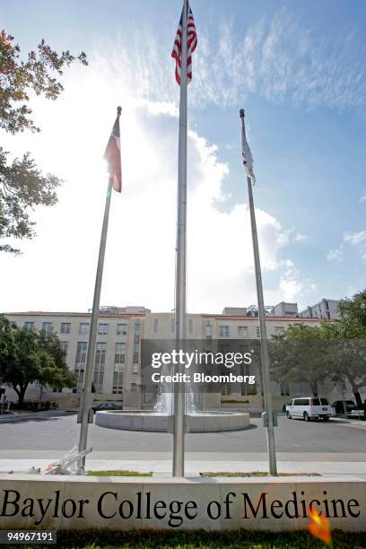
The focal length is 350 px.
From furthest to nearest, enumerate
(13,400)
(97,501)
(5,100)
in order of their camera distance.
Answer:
(13,400) > (5,100) > (97,501)

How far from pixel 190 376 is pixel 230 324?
14506mm

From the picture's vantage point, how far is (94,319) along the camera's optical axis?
8.71 meters

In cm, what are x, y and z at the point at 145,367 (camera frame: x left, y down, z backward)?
(578, 1441, -5378)

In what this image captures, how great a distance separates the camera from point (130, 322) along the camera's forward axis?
188 ft

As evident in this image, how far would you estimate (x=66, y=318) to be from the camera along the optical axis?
6041cm

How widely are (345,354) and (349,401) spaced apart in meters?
15.8

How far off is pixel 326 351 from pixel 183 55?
31.2m

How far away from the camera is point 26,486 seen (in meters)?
4.39

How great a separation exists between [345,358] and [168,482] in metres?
30.2

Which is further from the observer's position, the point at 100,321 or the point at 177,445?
the point at 100,321

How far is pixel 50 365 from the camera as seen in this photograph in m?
40.6

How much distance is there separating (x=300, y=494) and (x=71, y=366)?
5719cm

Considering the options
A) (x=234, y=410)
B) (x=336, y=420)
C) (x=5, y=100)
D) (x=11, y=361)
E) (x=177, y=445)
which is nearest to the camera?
(x=177, y=445)

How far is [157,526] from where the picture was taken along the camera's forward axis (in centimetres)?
438

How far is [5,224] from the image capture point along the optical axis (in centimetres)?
1034

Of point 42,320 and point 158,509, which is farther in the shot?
point 42,320

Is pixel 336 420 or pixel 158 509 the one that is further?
pixel 336 420

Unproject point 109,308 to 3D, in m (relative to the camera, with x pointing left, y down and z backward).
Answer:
(14.43, 6.64, -68.38)

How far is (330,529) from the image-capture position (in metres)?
4.47

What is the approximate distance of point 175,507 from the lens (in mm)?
4492

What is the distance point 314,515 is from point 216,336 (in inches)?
2106

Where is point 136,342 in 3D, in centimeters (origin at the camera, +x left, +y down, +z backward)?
(759, 1113, -5694)
